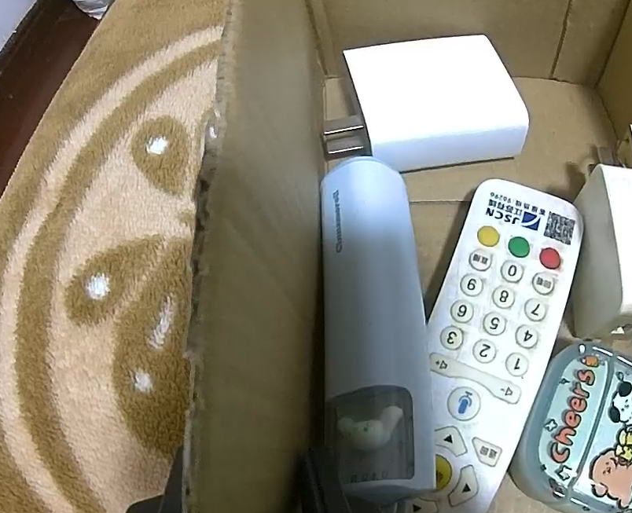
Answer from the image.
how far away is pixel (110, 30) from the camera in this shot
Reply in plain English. I'd estimate 28.2 cm.
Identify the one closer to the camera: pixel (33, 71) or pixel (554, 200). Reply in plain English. Pixel (554, 200) is the nearer one.
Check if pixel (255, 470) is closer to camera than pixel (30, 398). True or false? True
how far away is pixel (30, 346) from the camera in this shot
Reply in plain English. 19.4 cm from the camera.
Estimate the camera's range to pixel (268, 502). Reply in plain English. About 8.6 cm from the camera.
